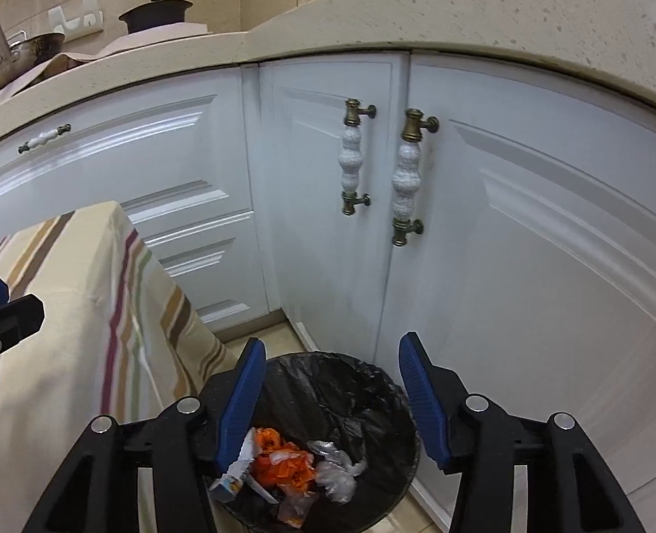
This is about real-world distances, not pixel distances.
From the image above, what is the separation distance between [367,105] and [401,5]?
0.380 ft

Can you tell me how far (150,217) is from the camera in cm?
55.2

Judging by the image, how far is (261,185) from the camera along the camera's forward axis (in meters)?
0.64

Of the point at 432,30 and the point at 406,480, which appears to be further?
the point at 406,480

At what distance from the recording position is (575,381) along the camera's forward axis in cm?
15.6

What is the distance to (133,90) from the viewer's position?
0.40m

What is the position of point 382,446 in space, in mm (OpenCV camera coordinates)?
(74, 243, 368)

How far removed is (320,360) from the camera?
0.44 metres

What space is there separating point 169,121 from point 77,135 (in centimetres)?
18.3

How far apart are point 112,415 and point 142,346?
0.11 metres

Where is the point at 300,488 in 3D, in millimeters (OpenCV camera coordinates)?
(-37, 289, 330)

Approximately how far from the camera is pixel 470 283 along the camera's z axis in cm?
23.4

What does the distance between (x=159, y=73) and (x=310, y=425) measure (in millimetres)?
610

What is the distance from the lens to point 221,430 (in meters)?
0.07

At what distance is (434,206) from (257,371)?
0.663 ft

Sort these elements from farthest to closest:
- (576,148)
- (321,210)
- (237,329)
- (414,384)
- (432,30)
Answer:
(237,329)
(321,210)
(432,30)
(576,148)
(414,384)

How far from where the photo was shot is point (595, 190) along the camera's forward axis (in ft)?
0.40

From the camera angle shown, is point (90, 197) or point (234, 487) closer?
point (234, 487)

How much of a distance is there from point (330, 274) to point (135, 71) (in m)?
0.48

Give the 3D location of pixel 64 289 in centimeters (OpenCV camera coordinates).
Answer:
(-23.2, 2.0, 20.2)

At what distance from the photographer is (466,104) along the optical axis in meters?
0.18

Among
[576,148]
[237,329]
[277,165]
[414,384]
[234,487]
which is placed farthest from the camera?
[237,329]

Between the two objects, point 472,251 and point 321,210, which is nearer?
point 472,251
